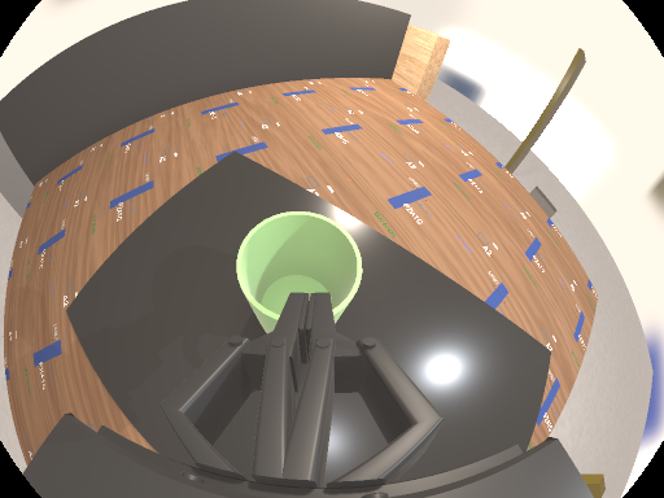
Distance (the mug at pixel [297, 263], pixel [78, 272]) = 32 cm.
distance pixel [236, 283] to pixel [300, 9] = 62 cm.
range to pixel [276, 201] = 30 cm.
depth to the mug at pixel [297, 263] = 22 cm.
